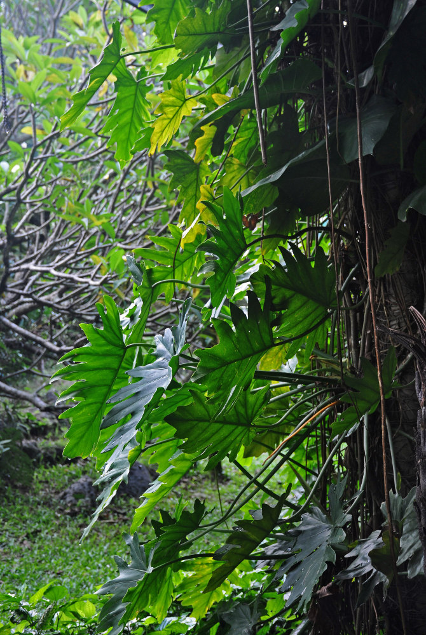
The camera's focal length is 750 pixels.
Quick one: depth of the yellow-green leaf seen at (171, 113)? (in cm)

Approximately 234.5 centimeters.

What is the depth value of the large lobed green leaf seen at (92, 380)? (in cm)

Approximately 199.8 centimeters.

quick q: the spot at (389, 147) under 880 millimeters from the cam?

No.

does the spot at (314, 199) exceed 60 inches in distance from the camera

Yes.

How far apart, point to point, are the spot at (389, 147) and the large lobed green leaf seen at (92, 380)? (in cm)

Approximately 98.1 centimeters.

